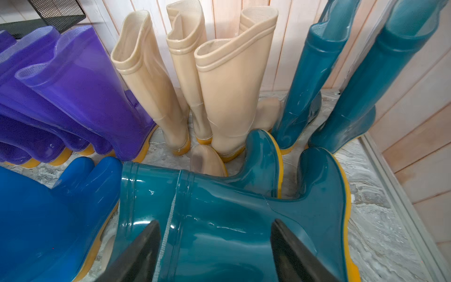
| the beige rain boot seen at x=137, y=60 side relative to gripper (left/right) | Left |
| the blue boot seen at x=350, y=111 side relative to gripper (left/right) | Right |
| the end purple boot seen at x=75, y=80 side relative to gripper (left/right) | Left |
